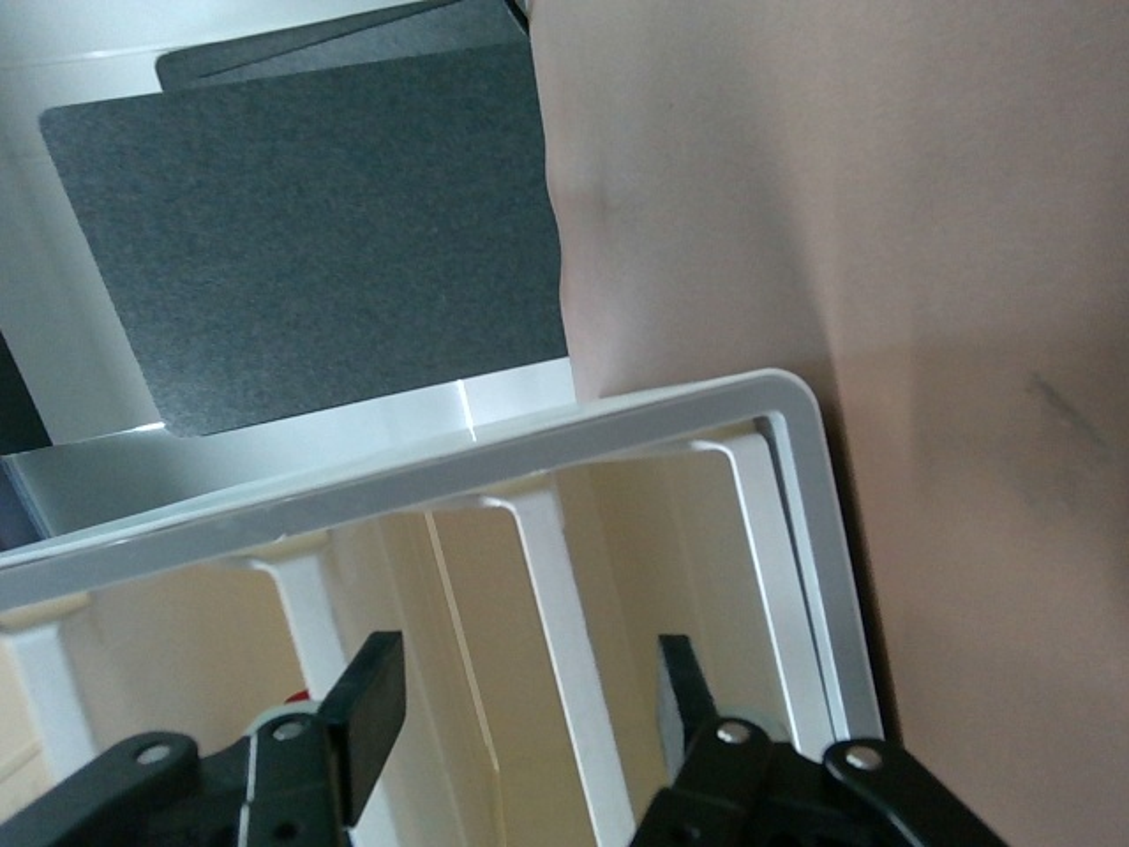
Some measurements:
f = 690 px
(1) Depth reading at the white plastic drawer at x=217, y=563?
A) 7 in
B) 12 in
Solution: A
